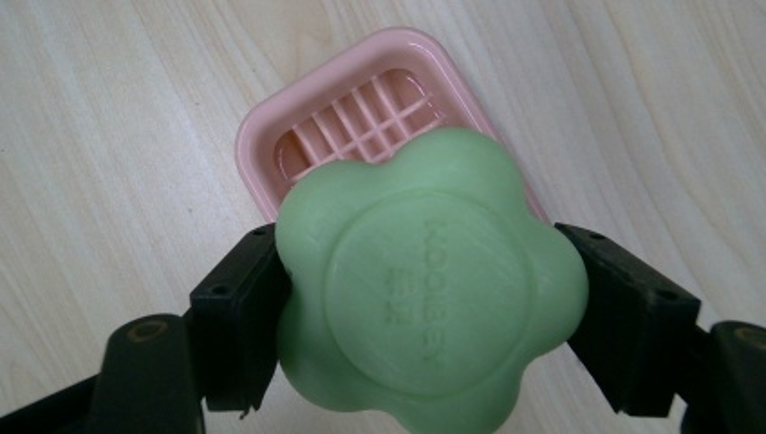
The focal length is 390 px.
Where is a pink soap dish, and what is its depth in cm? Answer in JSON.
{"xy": [387, 93], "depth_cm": 15.1}
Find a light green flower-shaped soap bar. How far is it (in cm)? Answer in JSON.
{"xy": [439, 292], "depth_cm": 6.8}
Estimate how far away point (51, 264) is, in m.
0.174
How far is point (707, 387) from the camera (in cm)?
6.2
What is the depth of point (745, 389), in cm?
5.2
